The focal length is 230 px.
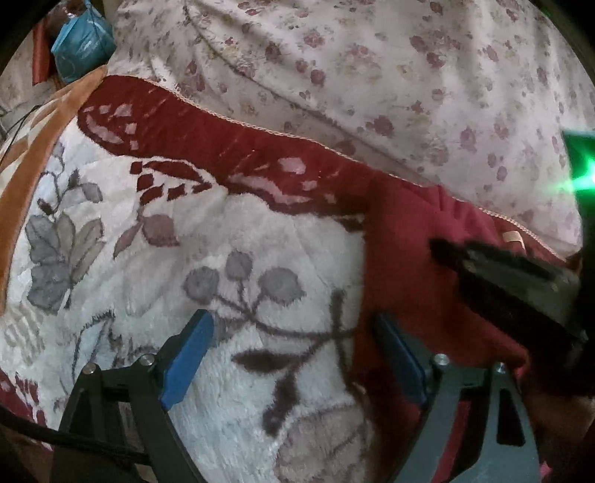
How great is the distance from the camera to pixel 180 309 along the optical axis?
12.1cm

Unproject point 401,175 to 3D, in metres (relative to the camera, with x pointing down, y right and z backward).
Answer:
(-0.092, 0.134, -0.255)

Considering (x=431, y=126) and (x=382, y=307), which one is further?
(x=431, y=126)

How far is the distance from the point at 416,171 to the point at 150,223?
0.301 meters

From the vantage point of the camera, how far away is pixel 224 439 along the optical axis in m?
0.085

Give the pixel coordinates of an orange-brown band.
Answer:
(34, 156)

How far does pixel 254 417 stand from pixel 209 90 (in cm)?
36.8

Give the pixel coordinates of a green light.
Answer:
(584, 174)

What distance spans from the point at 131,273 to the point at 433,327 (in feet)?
0.705

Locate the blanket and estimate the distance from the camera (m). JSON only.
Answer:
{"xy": [223, 260], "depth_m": 0.145}

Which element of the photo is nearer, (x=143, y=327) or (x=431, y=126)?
(x=143, y=327)

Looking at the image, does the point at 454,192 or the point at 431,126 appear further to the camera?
the point at 454,192

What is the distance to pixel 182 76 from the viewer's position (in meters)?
0.248

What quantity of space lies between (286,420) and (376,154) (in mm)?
279

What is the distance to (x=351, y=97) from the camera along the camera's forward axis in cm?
21.9

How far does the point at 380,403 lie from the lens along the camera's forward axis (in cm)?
10.0

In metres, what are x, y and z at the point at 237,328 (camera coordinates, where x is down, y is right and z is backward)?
(0.046, -0.033, -0.124)

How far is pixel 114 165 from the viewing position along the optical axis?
19.5 cm

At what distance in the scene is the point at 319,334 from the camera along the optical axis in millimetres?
124

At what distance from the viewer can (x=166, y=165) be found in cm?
22.7
